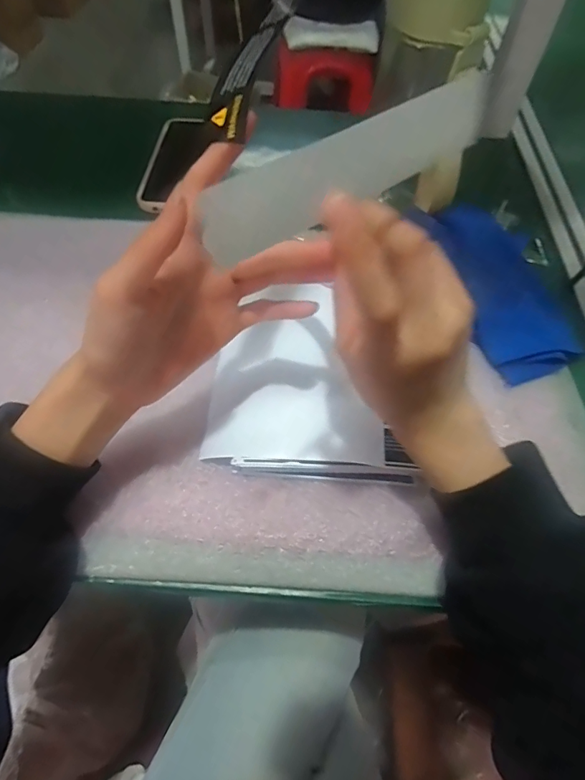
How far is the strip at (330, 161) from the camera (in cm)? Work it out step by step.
Edge pixels: (203, 235), (484, 104)
Physical span ≈ 10.5 cm
Apparent span = √((484 − 203)² + (235 − 104)²) = 310 px
Focal length ≈ 440 px
Distance from the camera = focal length × physical span ÷ apparent span = 440 × 10.5 ÷ 310 = 14.9 cm
